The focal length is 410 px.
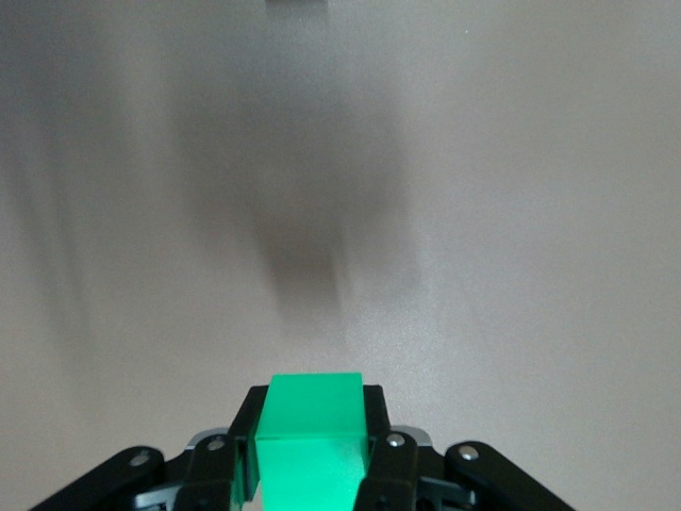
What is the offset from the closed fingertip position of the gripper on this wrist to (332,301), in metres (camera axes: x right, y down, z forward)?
(0.004, -0.033, 0.086)

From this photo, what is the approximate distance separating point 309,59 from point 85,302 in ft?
0.660

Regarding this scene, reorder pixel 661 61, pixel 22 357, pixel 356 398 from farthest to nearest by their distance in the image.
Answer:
1. pixel 22 357
2. pixel 661 61
3. pixel 356 398

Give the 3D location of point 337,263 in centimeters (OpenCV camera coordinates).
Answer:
(-0.3, 0.4, 24.8)

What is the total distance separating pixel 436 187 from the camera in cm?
24.1

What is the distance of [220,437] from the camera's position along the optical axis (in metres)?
0.118

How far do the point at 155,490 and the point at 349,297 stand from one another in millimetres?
159

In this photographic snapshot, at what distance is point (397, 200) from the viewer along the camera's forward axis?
242 mm

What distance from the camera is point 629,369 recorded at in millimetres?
250

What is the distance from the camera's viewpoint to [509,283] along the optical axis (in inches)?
9.69

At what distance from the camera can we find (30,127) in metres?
0.243

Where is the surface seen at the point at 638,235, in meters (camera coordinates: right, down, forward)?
(0.175, -0.013, 0.241)

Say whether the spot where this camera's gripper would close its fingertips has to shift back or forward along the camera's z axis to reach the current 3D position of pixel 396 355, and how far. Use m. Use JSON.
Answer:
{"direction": "forward", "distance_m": 0.089}

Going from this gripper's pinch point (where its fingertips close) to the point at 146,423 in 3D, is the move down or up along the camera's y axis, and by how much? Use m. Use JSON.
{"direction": "down", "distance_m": 0.047}

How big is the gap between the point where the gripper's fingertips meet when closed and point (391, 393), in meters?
0.104

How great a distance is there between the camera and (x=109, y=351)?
0.258 m

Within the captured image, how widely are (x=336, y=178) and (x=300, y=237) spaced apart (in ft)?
0.135

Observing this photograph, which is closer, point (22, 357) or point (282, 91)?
point (282, 91)

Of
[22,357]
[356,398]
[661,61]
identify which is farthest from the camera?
[22,357]

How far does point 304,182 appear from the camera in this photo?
242mm

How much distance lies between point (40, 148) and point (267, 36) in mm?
151

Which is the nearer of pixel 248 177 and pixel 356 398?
pixel 356 398

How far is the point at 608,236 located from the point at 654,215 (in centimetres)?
2.9

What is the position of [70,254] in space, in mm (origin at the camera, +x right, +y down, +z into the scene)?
(-168, -1, 251)

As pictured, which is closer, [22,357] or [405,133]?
[405,133]

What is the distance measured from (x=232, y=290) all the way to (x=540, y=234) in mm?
187

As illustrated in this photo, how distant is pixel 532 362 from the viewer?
0.824 ft
